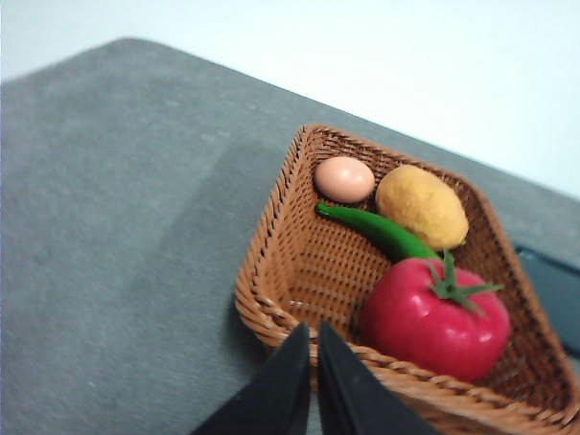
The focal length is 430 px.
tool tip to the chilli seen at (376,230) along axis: 0.242 metres.
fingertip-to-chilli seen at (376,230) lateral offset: Right by 0.052 metres.
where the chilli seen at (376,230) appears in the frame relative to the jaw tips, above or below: Above.
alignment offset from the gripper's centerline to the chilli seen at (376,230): Right by 0.052 metres, then down by 0.059 metres.
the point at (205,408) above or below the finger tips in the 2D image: Below.
